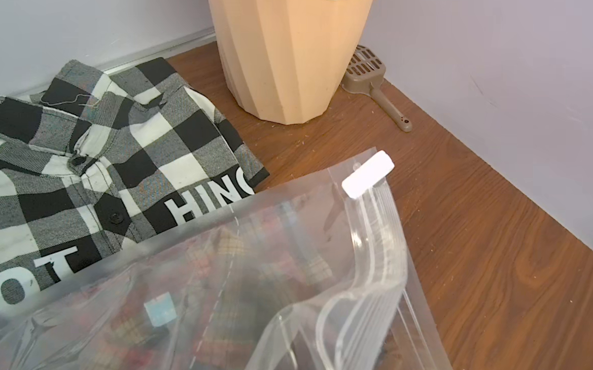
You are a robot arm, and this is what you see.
Pixel (72, 205) is more remote from the camera than pixel (2, 316) by 5.6 centimetres.
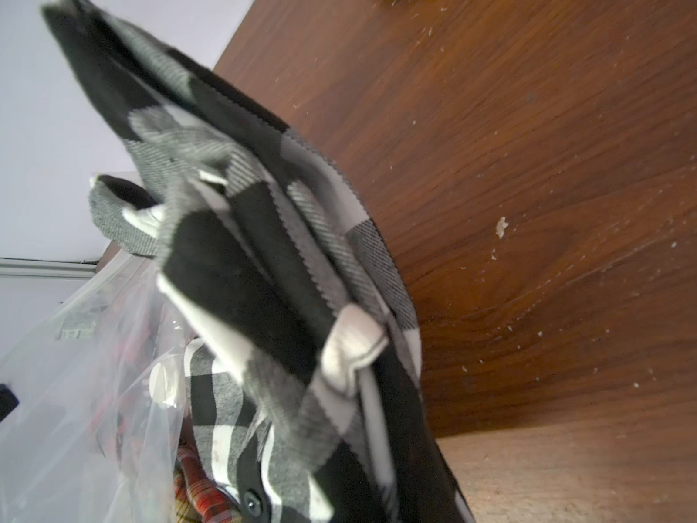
Pixel (77, 273) is more remote from the camera than pixel (596, 437) by 63.4 centimetres.
